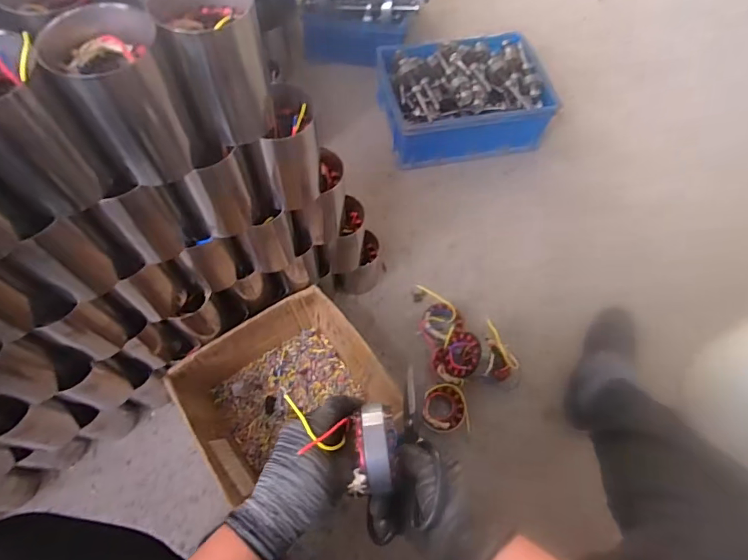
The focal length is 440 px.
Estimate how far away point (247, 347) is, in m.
0.751
